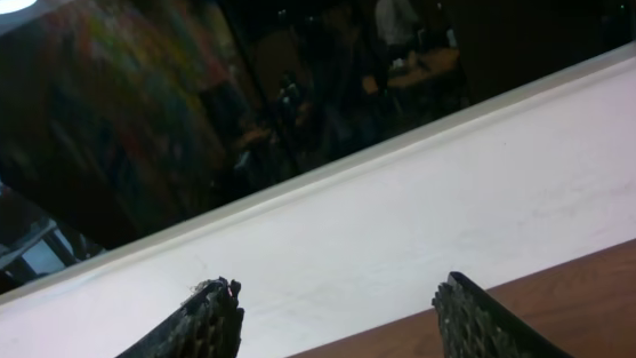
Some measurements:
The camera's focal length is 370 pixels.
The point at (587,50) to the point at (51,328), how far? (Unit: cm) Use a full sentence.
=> The vector from the point at (587,50) to the point at (51,328) has a length of 121.6 centimetres.
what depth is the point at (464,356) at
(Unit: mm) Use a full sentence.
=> Relative to the camera, the point at (464,356) sits at a depth of 75 millimetres.
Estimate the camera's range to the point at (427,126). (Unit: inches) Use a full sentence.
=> The point at (427,126) sits 27.6 inches from the camera.
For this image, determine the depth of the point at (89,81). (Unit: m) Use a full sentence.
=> The point at (89,81) lies at roughly 0.716 metres from the camera.
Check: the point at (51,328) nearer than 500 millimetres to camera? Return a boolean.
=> false
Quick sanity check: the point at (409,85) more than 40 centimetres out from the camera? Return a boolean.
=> true
